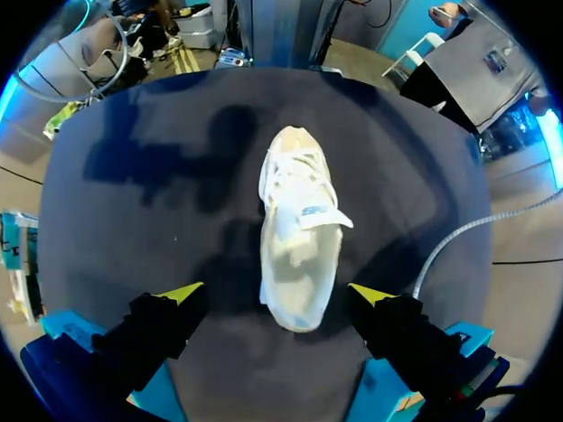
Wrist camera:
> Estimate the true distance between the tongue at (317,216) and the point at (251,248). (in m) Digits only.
0.17
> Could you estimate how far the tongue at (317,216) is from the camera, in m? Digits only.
0.15
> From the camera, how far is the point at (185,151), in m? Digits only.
0.31
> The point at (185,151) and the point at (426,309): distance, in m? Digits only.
0.61
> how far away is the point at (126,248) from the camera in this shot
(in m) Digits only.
0.27
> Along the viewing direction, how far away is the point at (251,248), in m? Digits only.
0.29
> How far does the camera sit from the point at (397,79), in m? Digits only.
1.41
